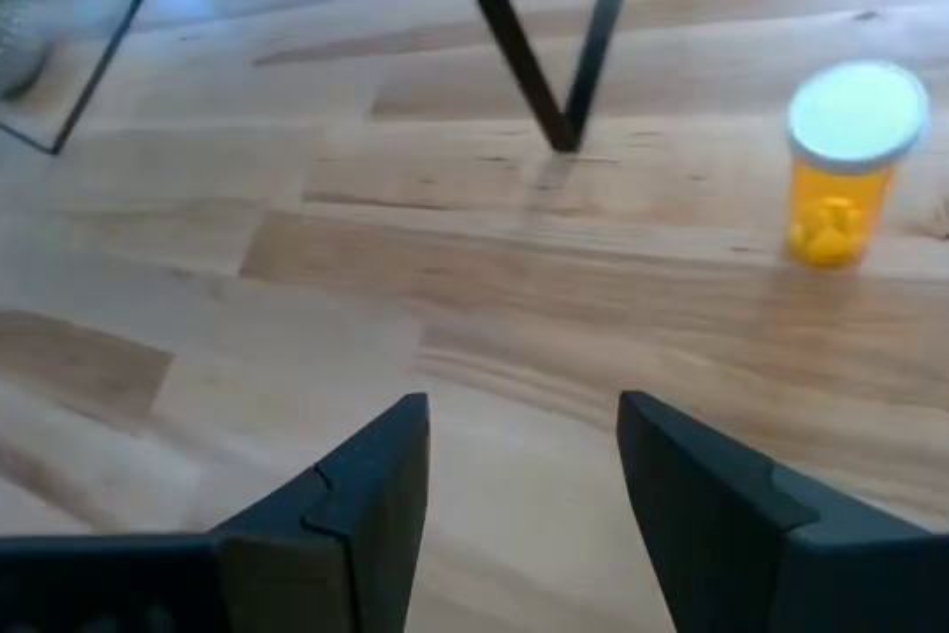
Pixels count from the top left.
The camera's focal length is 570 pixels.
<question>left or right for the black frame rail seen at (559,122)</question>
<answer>Right</answer>
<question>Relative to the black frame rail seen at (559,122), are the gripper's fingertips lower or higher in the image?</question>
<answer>Lower</answer>
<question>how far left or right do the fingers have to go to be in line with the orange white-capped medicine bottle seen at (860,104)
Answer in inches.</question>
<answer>3 inches right</answer>
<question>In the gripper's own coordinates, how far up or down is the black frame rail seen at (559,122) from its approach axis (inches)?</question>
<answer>2 inches up</answer>
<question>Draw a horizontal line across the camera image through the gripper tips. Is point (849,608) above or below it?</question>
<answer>Below</answer>
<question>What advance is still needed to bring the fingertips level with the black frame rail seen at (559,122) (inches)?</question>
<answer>About 5 inches</answer>
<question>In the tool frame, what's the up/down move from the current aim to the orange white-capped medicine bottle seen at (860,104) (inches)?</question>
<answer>2 inches up</answer>
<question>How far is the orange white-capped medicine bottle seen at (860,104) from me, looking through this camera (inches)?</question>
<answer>About 5 inches</answer>
